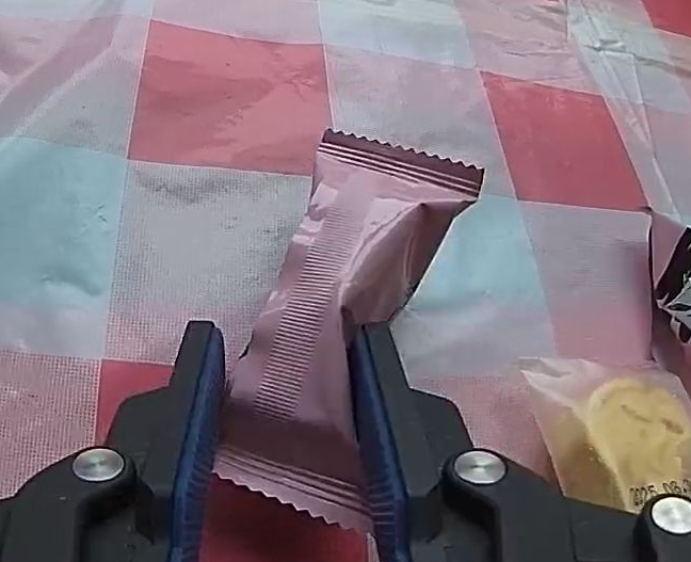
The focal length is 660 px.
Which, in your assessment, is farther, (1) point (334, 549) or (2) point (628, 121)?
(2) point (628, 121)

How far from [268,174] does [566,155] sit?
104mm

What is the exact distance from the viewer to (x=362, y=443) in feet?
0.338

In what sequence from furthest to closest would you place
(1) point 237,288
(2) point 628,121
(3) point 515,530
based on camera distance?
(2) point 628,121 > (1) point 237,288 > (3) point 515,530

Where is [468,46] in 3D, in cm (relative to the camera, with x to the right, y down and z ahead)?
(4.6, -8.3, 22.5)

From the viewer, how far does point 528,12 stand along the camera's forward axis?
249 millimetres

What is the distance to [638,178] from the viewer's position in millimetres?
217

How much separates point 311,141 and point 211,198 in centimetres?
3.6

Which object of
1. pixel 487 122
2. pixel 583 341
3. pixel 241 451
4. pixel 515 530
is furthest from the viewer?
pixel 487 122

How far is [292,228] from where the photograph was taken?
0.166 metres

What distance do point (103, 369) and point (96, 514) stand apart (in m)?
0.066

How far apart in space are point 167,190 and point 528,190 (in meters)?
0.108

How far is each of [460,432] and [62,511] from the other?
55 millimetres

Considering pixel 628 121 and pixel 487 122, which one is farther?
pixel 628 121

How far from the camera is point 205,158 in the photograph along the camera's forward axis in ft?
0.553

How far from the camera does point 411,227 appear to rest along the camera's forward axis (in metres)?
0.138

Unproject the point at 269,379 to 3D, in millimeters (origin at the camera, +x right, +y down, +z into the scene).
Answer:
(-13, 18, 116)

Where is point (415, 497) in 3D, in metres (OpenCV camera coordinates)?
(0.009, 0.026, 0.077)

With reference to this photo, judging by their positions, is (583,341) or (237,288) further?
(583,341)

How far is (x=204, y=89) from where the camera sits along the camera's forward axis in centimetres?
18.0

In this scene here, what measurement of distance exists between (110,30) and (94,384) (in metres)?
0.112

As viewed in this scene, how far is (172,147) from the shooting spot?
16.7 cm

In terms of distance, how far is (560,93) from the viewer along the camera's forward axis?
22.8cm
